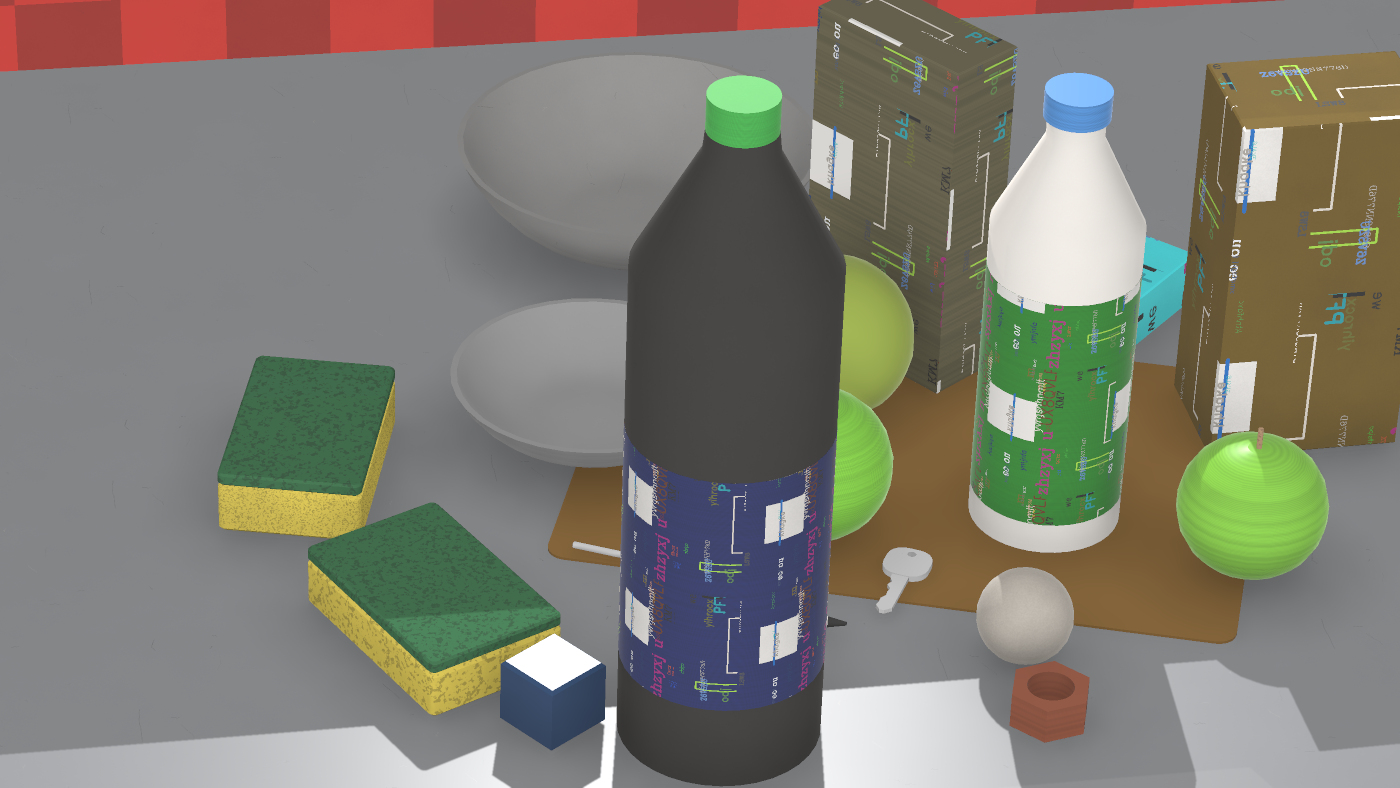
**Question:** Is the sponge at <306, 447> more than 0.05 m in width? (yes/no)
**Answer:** Yes.

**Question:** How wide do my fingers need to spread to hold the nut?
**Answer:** About 0.03 m.

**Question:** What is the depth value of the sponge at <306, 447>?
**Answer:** About 2.15 m.

